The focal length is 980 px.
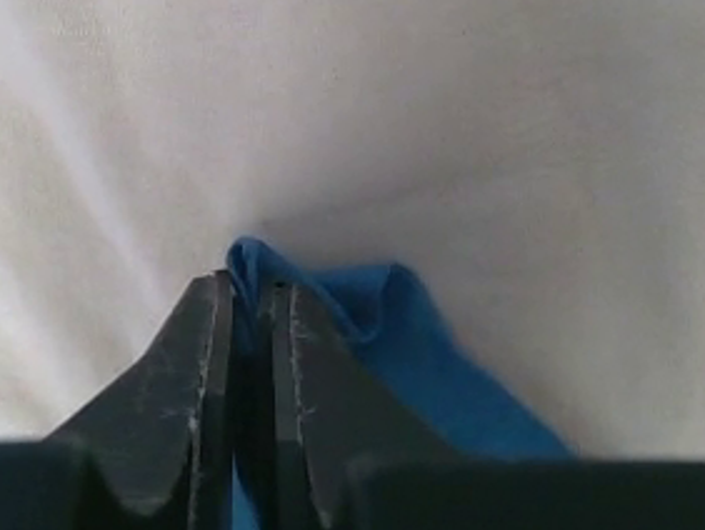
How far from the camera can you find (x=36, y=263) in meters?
0.17

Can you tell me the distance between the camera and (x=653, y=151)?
13.1 cm

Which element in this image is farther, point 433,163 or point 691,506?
point 433,163

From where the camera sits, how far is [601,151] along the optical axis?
0.13 meters

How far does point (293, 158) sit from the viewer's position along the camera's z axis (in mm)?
149

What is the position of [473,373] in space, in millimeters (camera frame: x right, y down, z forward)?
(18, 16, 150)

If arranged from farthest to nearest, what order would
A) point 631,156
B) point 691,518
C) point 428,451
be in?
1. point 631,156
2. point 428,451
3. point 691,518

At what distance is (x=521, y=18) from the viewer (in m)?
0.13

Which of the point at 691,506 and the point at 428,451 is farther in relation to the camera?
the point at 428,451

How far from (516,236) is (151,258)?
0.06 m

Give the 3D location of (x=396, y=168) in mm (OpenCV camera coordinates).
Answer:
(6, -14, 144)

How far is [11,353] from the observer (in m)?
0.18

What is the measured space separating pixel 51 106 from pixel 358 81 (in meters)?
0.06

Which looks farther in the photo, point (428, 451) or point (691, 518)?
point (428, 451)

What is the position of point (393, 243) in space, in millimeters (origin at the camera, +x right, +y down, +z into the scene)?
(6, -3, 148)

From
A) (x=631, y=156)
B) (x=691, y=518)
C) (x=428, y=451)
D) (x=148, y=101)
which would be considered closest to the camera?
(x=691, y=518)

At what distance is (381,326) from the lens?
0.488 feet

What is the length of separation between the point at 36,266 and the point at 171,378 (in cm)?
8.1

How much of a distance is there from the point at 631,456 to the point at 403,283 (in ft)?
0.14

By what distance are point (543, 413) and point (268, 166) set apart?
5.5 centimetres

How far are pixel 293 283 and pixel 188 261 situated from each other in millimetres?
26

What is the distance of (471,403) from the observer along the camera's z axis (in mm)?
147

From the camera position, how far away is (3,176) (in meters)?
0.17
